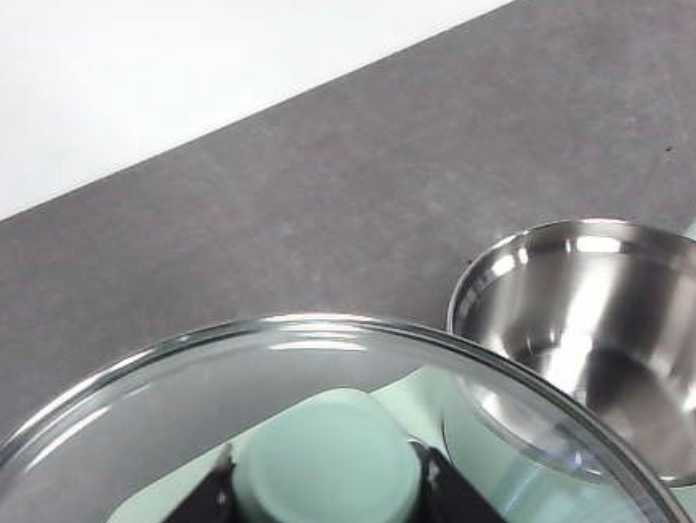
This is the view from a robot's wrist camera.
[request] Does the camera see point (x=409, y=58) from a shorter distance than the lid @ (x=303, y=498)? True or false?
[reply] false
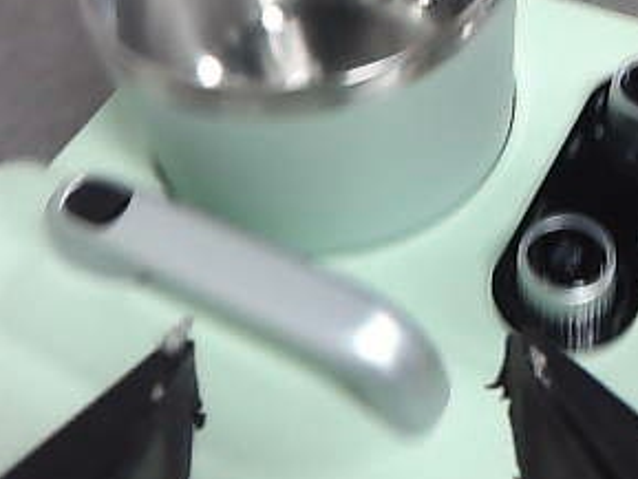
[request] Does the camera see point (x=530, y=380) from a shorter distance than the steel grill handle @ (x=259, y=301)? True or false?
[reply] true
